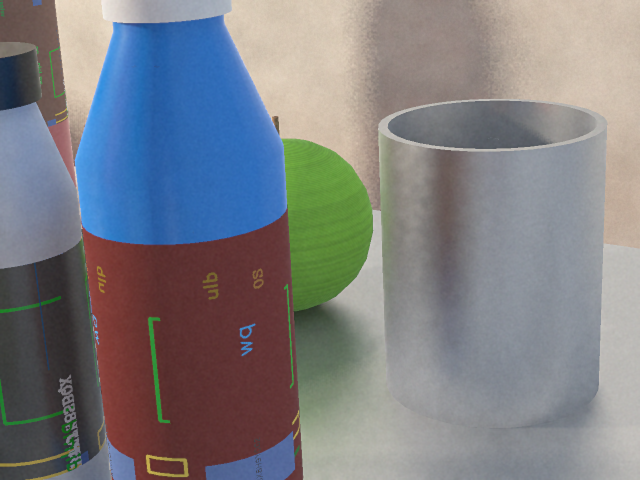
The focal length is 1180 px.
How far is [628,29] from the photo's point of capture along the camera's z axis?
2.104 feet

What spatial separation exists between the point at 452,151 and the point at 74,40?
58.8cm

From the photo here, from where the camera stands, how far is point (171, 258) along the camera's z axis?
268 mm

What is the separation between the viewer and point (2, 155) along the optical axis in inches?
11.65

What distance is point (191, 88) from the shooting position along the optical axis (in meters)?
0.264

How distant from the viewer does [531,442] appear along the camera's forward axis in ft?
1.172

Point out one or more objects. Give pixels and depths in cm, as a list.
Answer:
- mug [493, 259]: 34.9 cm

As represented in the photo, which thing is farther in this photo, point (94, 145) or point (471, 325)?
point (471, 325)

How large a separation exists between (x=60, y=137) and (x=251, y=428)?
1.237 feet

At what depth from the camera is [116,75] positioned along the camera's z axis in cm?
26.8

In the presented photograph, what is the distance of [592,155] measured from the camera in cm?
35.1

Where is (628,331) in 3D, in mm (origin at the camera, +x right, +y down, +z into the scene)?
(113, 34, 432)

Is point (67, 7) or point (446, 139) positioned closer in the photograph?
point (446, 139)

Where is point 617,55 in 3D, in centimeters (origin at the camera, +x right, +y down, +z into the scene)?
(16.4, -10.2, 64.9)

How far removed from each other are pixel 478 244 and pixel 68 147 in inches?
13.65

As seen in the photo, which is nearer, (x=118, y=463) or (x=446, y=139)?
(x=118, y=463)

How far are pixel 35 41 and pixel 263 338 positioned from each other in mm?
369

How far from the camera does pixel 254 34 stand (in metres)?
0.781
